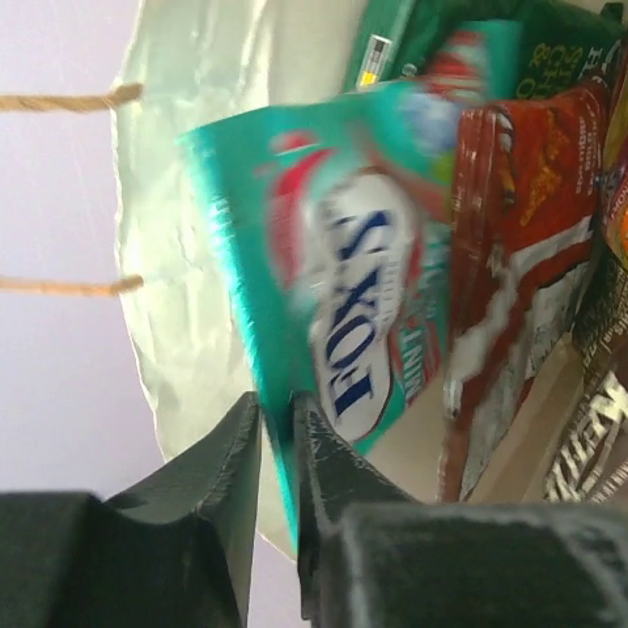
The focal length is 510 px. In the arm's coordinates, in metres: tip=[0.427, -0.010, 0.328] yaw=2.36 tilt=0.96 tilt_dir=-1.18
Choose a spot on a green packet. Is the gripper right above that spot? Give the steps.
Green packet: at (568, 39)
Where the gripper would land: (386, 352)
Error right in the picture ≈ -0.060 m, ignoring height (the point only appears right of the landing spot because of the viewpoint)
Error up in the picture ≈ 0.094 m
Picture right, in the arm's axes = (cos(yaw), sin(yaw)) = (cos(2.36), sin(2.36)) = (-0.710, 0.704)
Picture up, in the arm's axes = (-sin(yaw), cos(yaw)) = (-0.704, -0.710)
Move = error right × picture right + error up × picture up = -0.060 × (-0.710, 0.704) + 0.094 × (-0.704, -0.710) = (-0.024, -0.109) m
Goal = tip + move = (0.427, -0.010) + (-0.024, -0.109) = (0.403, -0.119) m
Distance to move = √((-0.024)² + (-0.109)²) = 0.112 m
Lined up (within 0.02 m)? 0.112 ≥ 0.02, so no
